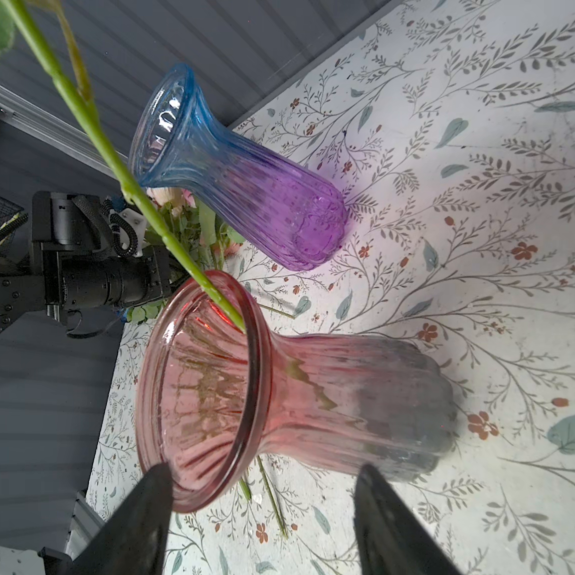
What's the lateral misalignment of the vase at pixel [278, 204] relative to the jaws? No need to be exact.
2 cm to the right
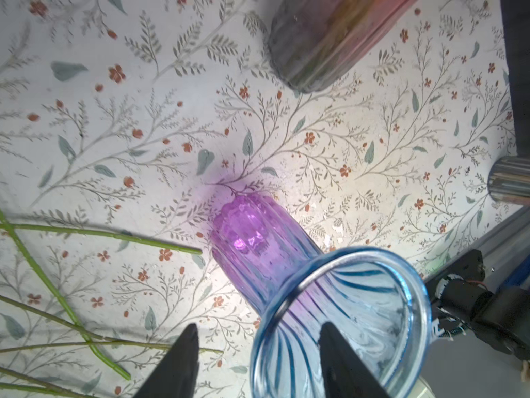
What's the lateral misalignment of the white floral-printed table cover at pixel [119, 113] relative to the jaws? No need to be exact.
15 cm to the left
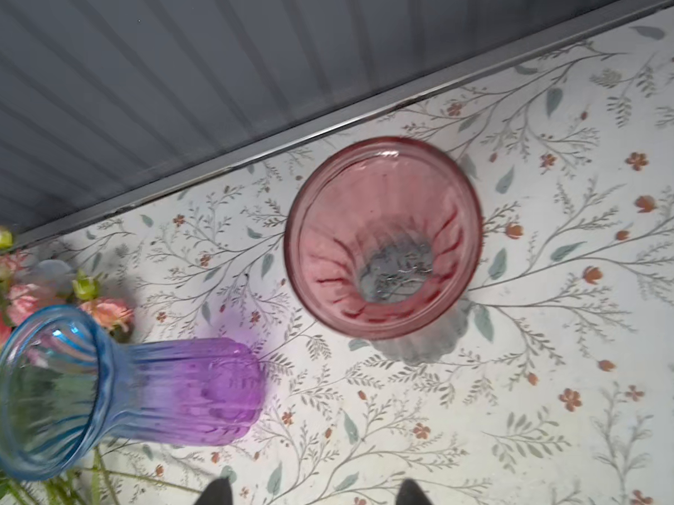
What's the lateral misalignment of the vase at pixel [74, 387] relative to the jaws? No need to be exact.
16 cm to the left
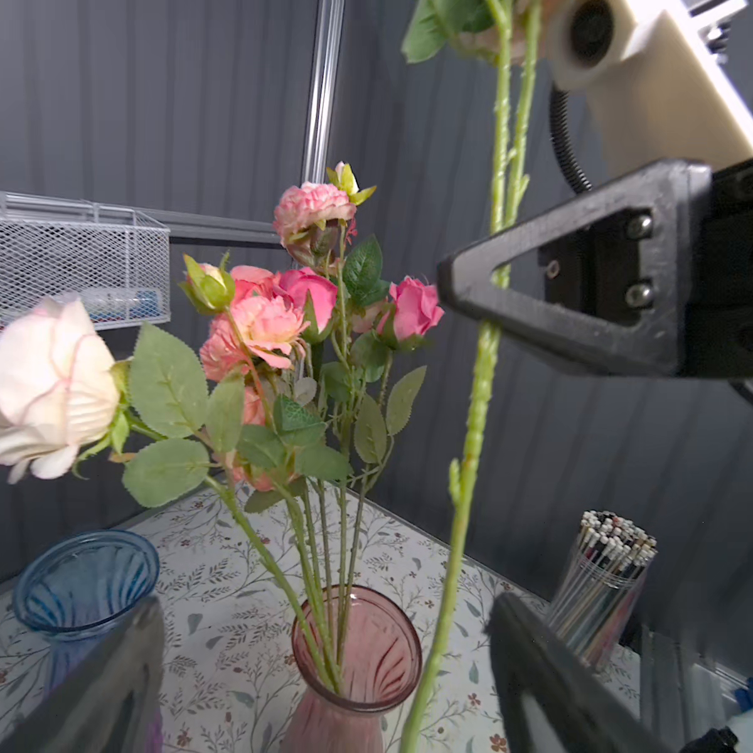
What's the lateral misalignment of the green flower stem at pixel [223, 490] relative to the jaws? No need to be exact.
6 cm to the left
